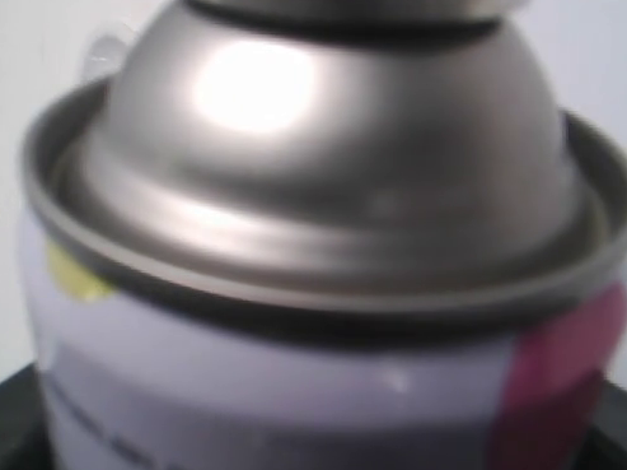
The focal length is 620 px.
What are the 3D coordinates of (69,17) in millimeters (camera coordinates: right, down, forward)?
(-133, -119, 333)

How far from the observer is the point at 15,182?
1.335ft

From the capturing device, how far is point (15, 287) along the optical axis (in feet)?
1.390

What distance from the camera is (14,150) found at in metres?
0.401

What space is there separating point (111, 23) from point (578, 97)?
0.773 feet

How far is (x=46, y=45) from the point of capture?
0.356m

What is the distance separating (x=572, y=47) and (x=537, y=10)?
1.3 cm

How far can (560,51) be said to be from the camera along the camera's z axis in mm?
154

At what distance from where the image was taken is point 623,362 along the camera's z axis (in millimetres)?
154

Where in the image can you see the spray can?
[319, 432]

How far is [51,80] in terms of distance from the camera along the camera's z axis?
35.7 centimetres

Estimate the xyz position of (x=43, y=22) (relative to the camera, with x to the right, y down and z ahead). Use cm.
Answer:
(-15.7, -12.3, 35.5)

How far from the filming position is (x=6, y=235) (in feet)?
1.396
